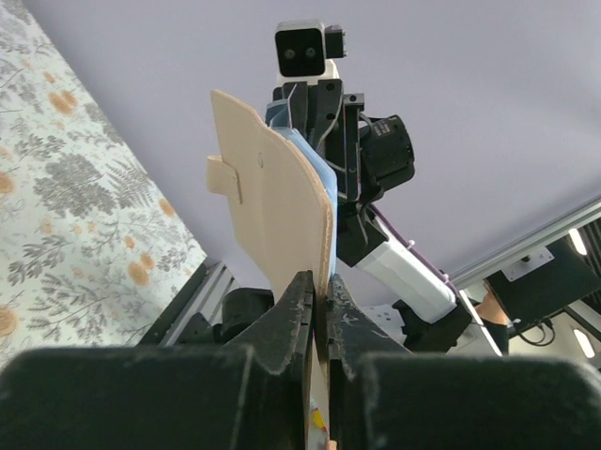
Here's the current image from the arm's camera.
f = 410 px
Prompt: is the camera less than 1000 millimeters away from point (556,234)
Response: Yes.

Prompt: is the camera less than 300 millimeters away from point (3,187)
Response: No.

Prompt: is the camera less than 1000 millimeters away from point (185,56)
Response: Yes.

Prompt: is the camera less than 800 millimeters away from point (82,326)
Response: Yes.

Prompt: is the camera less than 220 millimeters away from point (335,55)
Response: No.

